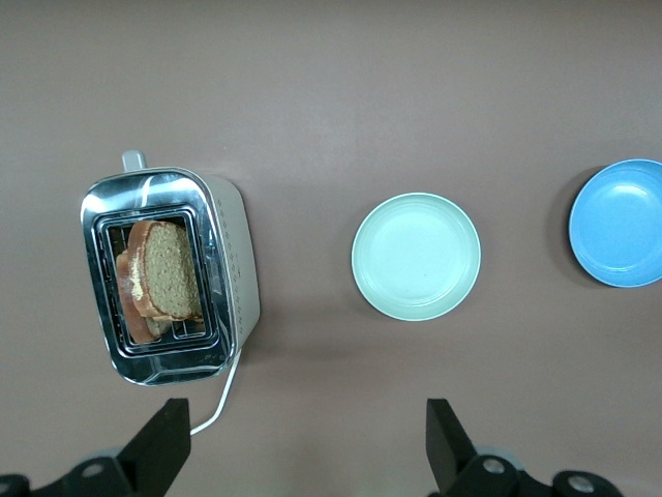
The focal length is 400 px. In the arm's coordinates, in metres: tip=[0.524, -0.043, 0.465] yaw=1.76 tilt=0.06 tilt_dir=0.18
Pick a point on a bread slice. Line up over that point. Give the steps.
Bread slice: pixel (163, 292)
Spot straight below the gripper: (328, 247)
Error right in the picture ≈ -0.170 m
Error up in the picture ≈ -0.015 m
Picture right, in the arm's axes = (cos(yaw), sin(yaw)) = (cos(1.76), sin(1.76)) = (-0.188, 0.982)
Picture up, in the arm's axes = (-sin(yaw), cos(yaw)) = (-0.982, -0.188)
Move = error right · picture right + error up · picture up = -0.170 · (-0.188, 0.982) + (-0.015) · (-0.982, -0.188) = (0.047, -0.164) m
New position = tip + move = (0.524, -0.043) + (0.047, -0.164) = (0.571, -0.207) m
Distance to move = √(0.047² + (-0.164)²) = 0.171 m
Already lined up (within 0.02 m)? 0.171 ≥ 0.02, so no
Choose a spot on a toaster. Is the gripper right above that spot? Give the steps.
Toaster: pixel (197, 349)
Spot straight below the gripper: (328, 247)
Error right in the picture ≈ -0.151 m
Error up in the picture ≈ -0.091 m
Picture right, in the arm's axes = (cos(yaw), sin(yaw)) = (cos(1.76), sin(1.76)) = (-0.188, 0.982)
Picture up, in the arm's axes = (-sin(yaw), cos(yaw)) = (-0.982, -0.188)
Move = error right · picture right + error up · picture up = -0.151 · (-0.188, 0.982) + (-0.091) · (-0.982, -0.188) = (0.118, -0.131) m
New position = tip + move = (0.524, -0.043) + (0.118, -0.131) = (0.642, -0.174) m
Distance to move = √(0.118² + (-0.131)²) = 0.176 m
Lined up (within 0.02 m)? 0.176 ≥ 0.02, so no
